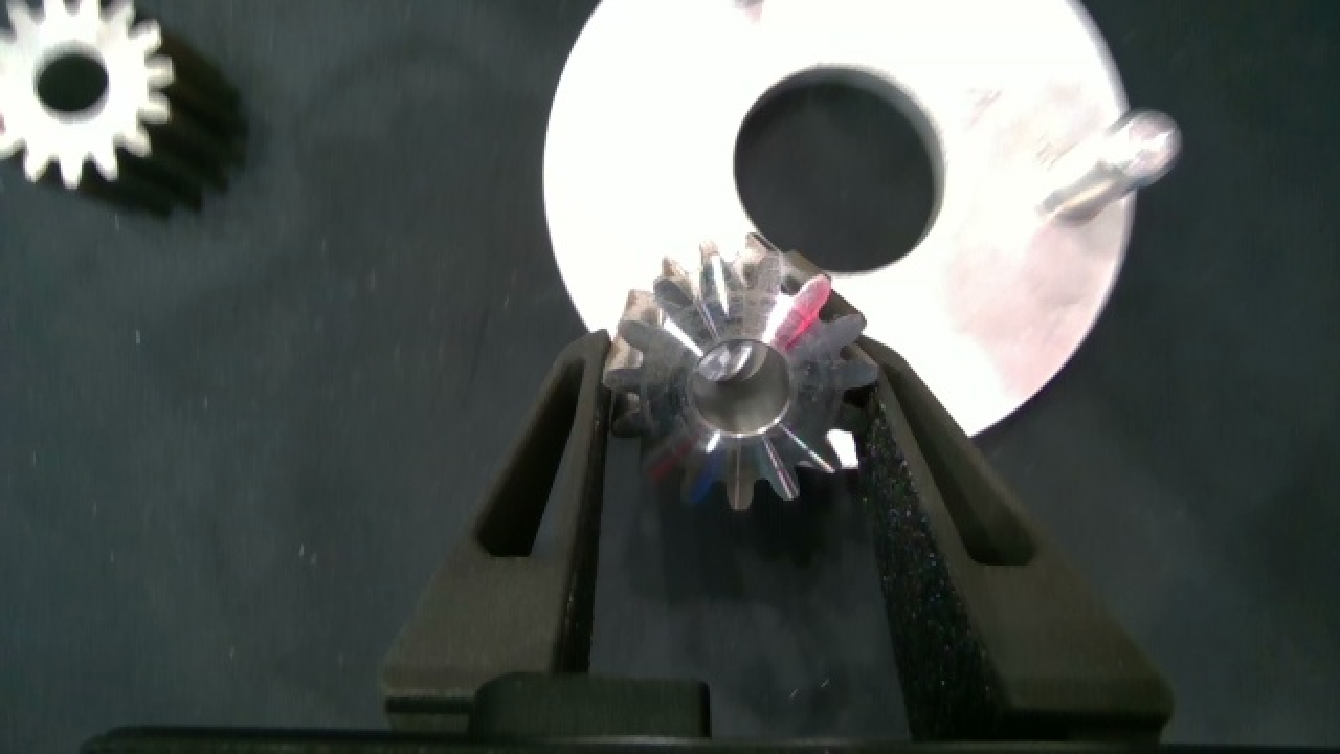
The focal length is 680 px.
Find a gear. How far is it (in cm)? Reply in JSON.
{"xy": [733, 373], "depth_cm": 10.4}
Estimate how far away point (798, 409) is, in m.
0.105
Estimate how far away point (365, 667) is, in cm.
16.0
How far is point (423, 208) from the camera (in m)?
0.163
